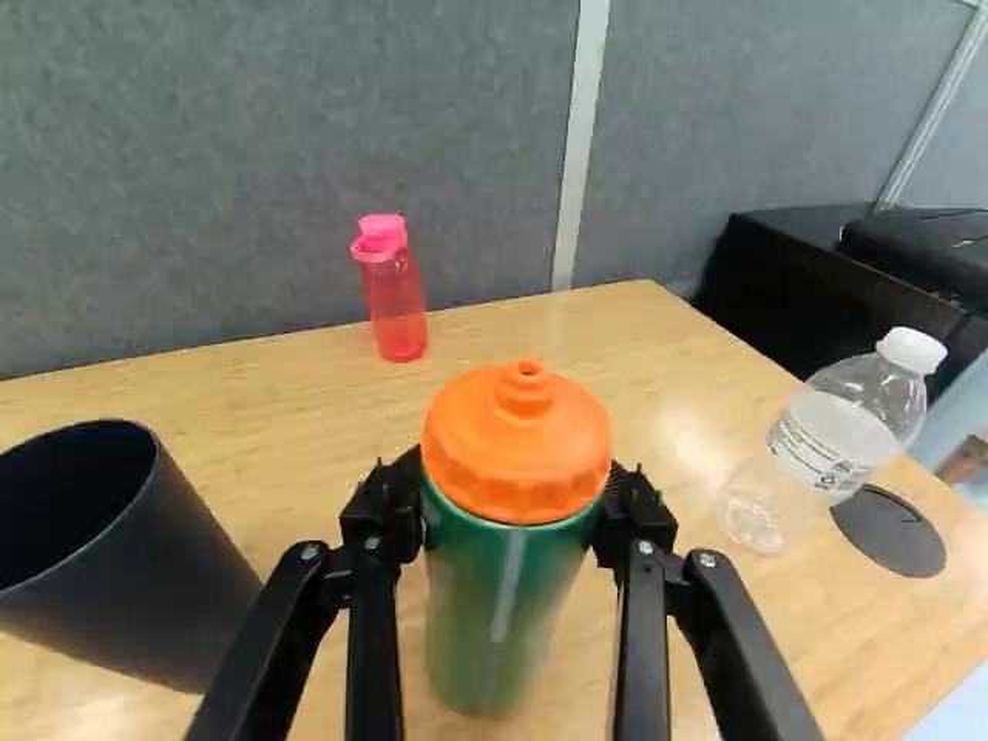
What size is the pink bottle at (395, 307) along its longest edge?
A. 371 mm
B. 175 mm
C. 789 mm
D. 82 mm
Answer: B.
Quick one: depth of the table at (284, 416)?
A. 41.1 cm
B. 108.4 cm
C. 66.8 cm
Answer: A.
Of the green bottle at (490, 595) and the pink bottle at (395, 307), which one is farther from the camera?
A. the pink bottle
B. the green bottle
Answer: A.
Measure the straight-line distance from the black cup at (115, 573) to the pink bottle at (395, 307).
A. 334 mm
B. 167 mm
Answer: A.
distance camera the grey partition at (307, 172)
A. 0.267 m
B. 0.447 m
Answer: B.
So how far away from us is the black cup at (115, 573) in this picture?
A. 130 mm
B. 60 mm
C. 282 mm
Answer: A.
